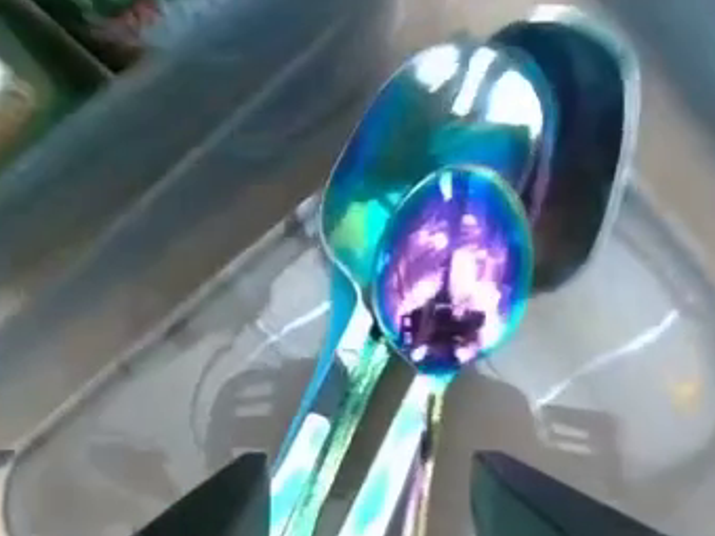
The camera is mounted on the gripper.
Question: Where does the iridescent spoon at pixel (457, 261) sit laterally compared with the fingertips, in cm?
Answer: right 1.5 cm

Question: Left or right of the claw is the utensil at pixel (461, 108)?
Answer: right

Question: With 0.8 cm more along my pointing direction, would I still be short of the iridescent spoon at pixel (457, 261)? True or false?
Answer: true

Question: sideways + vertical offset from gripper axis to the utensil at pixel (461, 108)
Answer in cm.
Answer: right 1.7 cm and up 5.6 cm

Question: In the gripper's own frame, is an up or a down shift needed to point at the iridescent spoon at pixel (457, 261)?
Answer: up

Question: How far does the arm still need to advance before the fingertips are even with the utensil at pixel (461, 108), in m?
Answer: about 0.031 m

